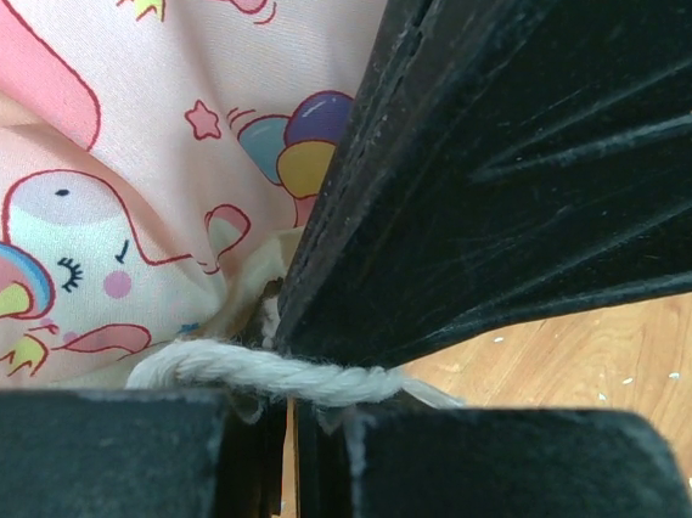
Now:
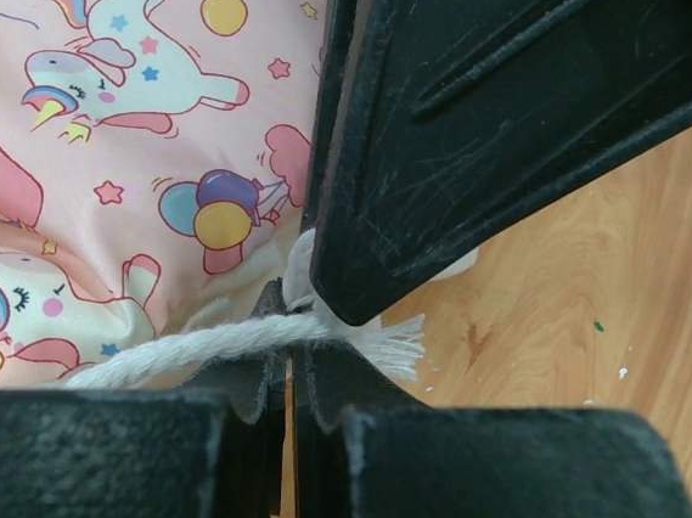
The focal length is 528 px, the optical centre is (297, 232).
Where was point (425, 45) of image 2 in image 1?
moved
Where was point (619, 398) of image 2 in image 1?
out of view
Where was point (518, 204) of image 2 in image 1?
moved
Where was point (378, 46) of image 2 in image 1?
moved
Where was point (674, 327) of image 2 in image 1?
out of view
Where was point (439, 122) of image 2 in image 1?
moved
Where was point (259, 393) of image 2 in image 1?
on the gripper
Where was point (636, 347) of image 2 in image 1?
out of view
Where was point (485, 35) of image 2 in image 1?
moved
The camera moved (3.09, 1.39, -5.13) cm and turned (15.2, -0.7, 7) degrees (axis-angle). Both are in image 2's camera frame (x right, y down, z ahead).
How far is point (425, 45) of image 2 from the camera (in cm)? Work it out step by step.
Match in image 1: it moved, so can't triangulate
Estimated depth ≈ 7.5 cm
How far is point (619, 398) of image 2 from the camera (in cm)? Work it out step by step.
Match in image 1: out of view, so can't triangulate
Estimated depth ≈ 24.4 cm
